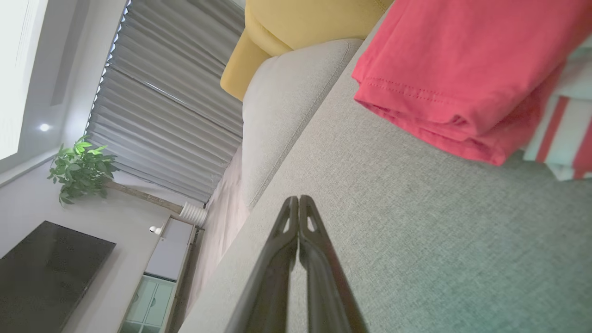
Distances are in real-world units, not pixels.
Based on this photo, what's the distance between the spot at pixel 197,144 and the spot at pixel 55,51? 187.1 centimeters
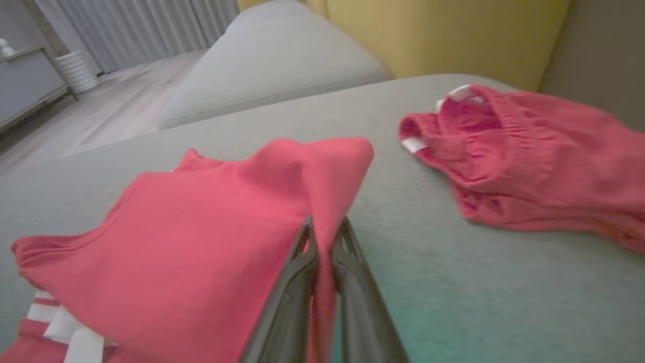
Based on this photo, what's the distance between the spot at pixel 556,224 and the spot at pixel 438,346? 10.9 centimeters
